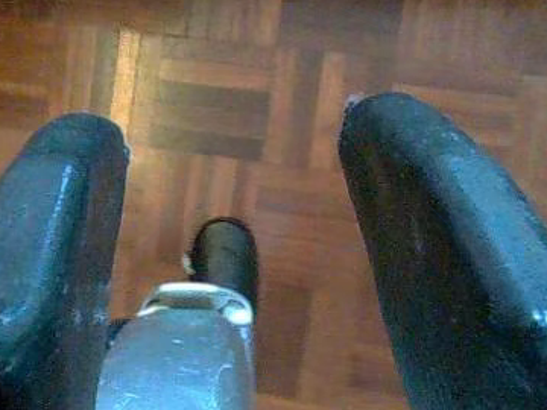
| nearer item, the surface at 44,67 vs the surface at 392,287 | the surface at 392,287 |
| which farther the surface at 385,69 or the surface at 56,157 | the surface at 385,69 |
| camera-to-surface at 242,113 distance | 67.1 centimeters |
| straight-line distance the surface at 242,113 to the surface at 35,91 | 24.2 centimeters |
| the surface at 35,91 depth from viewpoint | 68.6 centimeters |
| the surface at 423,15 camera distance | 64.8 centimeters |
